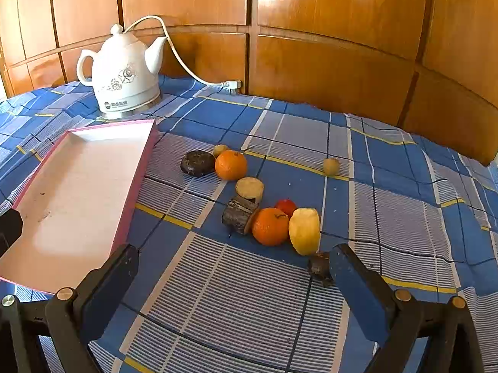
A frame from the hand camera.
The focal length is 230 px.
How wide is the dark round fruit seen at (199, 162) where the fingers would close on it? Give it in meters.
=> 0.044 m
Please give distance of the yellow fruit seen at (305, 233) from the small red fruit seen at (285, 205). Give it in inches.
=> It comes to 2.0 in.
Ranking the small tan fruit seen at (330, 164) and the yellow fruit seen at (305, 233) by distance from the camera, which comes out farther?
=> My answer is the small tan fruit.
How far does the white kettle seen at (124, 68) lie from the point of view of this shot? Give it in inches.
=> It's about 15.4 in away.
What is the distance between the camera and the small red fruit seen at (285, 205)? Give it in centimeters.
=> I'd estimate 25.5 cm.
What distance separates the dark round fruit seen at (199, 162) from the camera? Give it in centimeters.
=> 30.1 cm, roughly.
